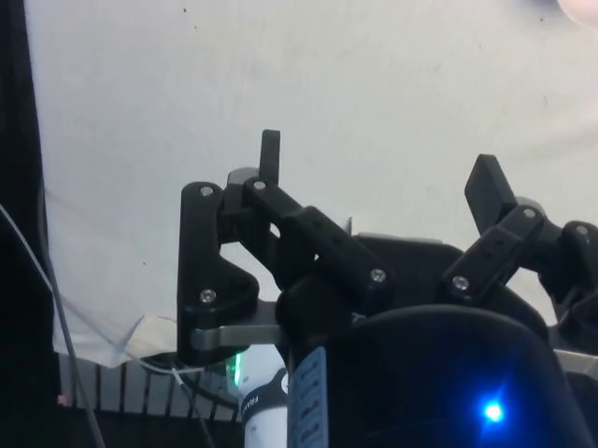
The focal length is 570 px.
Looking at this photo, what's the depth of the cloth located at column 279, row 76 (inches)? Around 23.8 inches.
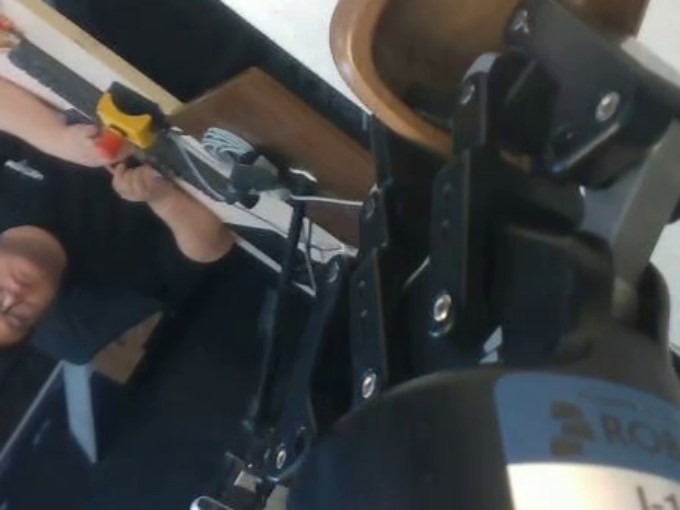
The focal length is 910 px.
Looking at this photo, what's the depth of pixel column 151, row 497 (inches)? Around 148.5 inches.
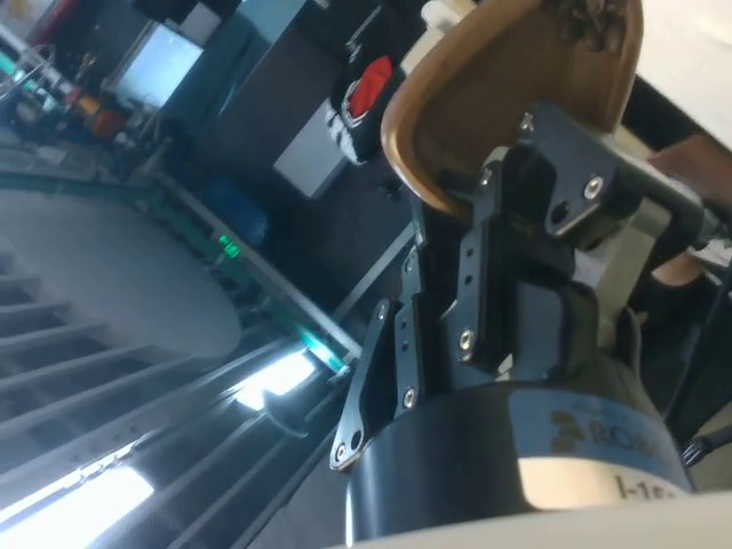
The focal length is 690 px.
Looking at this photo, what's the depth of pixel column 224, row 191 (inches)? Around 192.8 inches.
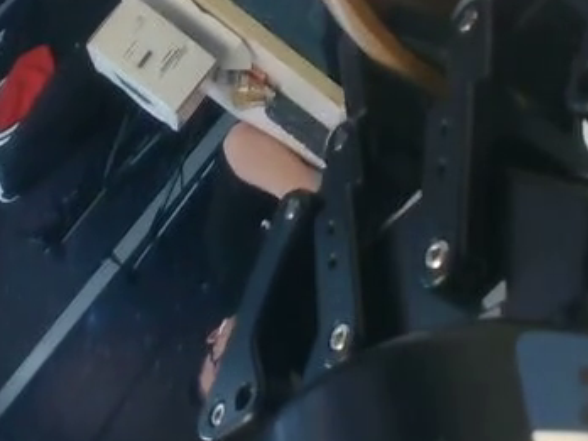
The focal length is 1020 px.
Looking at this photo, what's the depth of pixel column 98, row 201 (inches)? Around 181.2 inches.
